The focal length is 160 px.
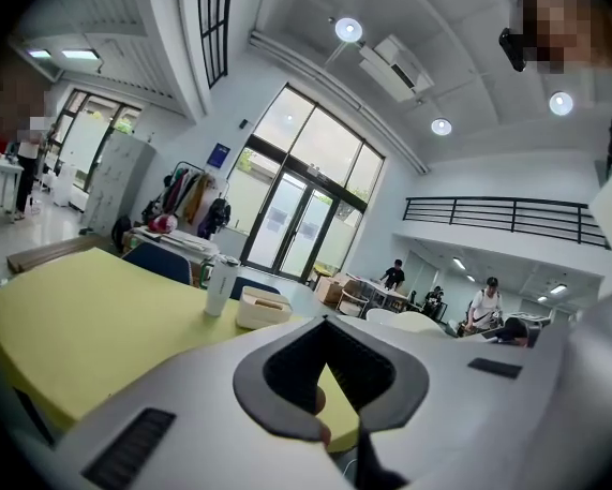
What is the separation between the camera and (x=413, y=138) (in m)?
4.086

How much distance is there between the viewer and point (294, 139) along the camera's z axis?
3486mm

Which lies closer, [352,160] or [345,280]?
[345,280]

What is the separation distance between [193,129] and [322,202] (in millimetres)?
3312

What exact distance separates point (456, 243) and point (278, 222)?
4231 millimetres

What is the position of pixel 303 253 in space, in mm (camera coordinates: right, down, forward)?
(-56, 216, 4078)

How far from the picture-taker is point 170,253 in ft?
2.385

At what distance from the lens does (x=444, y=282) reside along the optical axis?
19.155 ft

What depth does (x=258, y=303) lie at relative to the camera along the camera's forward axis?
61.1 cm

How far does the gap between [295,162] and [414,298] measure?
665.6 cm

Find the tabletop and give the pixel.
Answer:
[83, 328]

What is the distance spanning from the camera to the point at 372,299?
3.306m

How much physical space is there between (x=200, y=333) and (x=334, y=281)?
3.228 m

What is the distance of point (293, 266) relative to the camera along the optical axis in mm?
4028

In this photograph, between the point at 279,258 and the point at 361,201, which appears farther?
the point at 361,201

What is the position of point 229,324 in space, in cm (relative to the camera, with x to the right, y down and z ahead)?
(-30.3, 31.3, 58.6)

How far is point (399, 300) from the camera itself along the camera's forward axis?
3.080 metres
